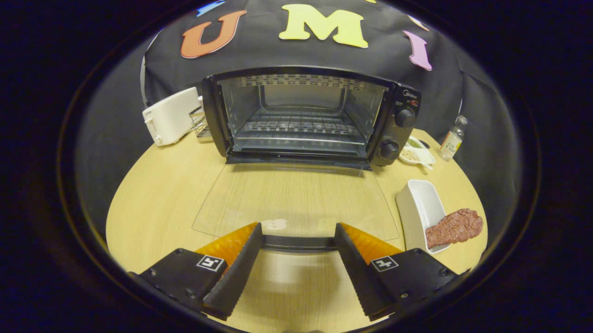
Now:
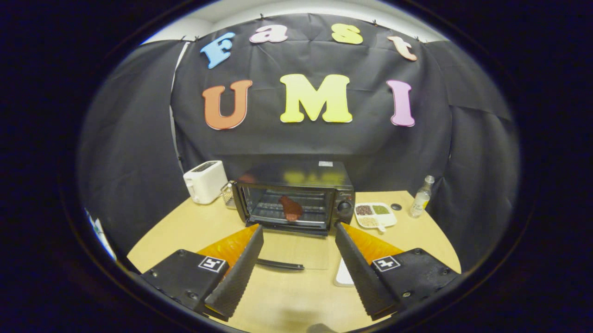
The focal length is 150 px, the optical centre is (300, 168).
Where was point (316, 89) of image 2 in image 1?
[325, 16]
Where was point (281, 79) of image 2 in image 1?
[284, 7]
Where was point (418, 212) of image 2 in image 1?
[450, 153]
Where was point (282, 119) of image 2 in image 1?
[282, 36]
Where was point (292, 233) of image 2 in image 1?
[309, 167]
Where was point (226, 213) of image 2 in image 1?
[200, 151]
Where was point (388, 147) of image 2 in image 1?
[405, 83]
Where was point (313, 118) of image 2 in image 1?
[321, 38]
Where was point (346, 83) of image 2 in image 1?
[360, 20]
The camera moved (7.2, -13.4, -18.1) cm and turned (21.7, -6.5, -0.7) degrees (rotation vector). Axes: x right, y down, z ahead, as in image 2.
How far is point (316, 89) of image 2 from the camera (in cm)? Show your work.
In image 1: (325, 16)
Lens distortion: too large to triangulate
Estimated depth ~ 64.5 cm
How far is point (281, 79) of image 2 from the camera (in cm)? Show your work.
In image 1: (284, 7)
Lens distortion: too large to triangulate
Estimated depth ~ 63.4 cm
